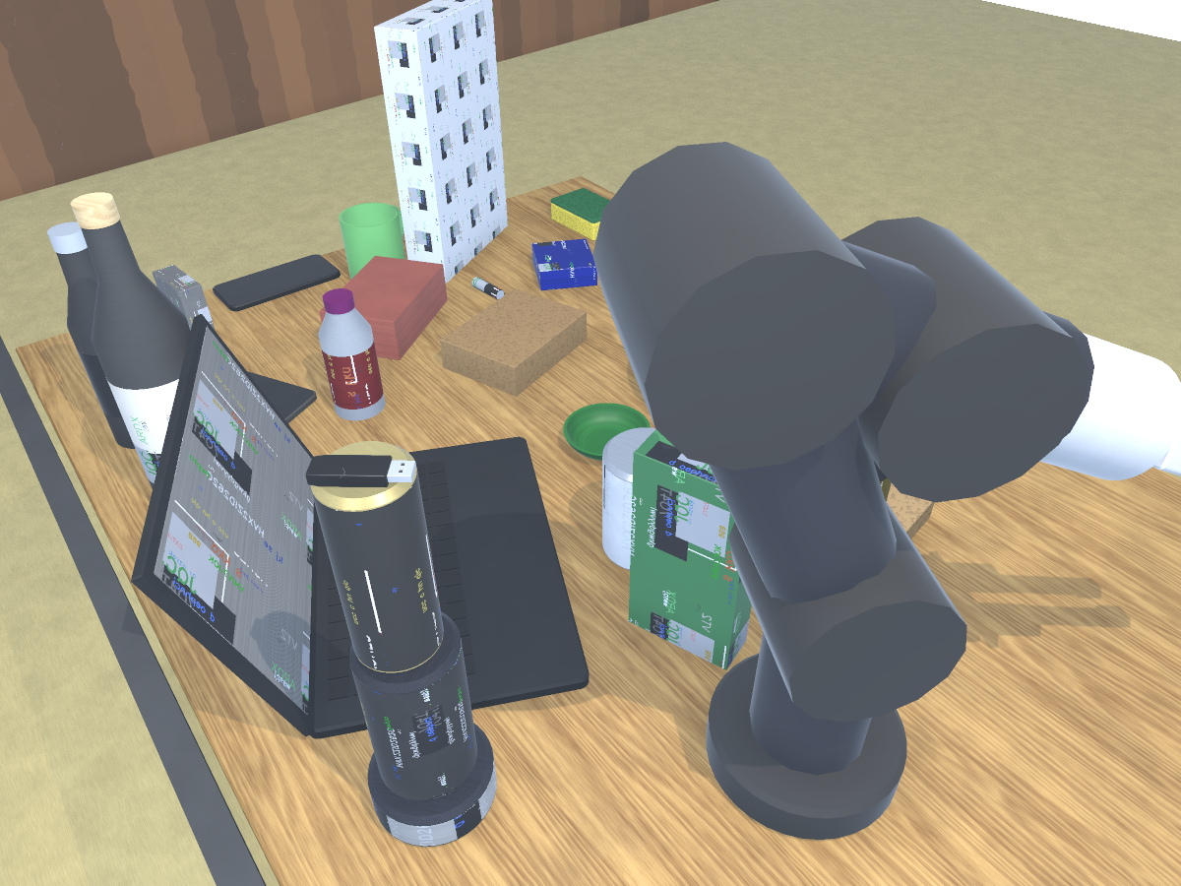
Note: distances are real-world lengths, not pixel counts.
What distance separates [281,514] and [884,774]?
1.667 ft

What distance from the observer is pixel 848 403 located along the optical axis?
37.9 centimetres

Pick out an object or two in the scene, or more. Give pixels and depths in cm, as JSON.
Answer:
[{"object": "can", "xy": [383, 566], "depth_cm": 46.1}]

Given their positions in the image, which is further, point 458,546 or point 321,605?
point 458,546

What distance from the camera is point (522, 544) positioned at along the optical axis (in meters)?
0.803

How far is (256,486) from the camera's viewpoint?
732 mm

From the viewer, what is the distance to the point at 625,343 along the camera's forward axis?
39.4 cm

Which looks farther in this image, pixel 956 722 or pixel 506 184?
pixel 506 184

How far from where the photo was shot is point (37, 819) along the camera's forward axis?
126.0 centimetres

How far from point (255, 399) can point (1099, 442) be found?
65.9cm

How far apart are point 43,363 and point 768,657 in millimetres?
932

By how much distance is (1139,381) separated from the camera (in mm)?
469

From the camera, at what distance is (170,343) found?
2.458 feet

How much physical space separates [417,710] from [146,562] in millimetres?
188

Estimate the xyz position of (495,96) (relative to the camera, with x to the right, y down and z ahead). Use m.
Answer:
(-0.129, -0.469, 1.220)

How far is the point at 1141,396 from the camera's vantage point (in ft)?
1.535

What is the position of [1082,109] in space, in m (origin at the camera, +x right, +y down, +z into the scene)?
(1.939, -1.314, 3.548)

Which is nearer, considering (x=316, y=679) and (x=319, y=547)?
(x=316, y=679)
